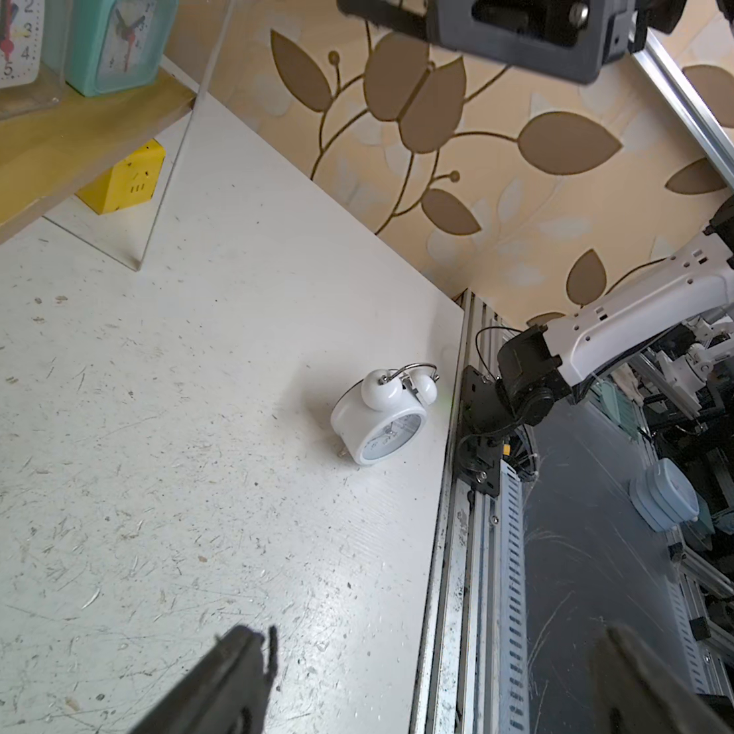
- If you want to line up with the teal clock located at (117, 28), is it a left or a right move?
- Horizontally, the teal clock located at (117, 28) is offset from the gripper to the left.
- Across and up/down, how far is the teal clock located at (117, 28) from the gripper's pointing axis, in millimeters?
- The alignment correction needed for the teal clock located at (117, 28) in the tool frame is 161 mm left and 144 mm up.
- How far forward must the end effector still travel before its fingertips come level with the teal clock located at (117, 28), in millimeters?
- Along where the gripper points, the separation between its tips and the teal clock located at (117, 28) is 221 mm.
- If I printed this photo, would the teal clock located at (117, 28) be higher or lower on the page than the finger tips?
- In the photo, the teal clock located at (117, 28) appears higher than the finger tips.
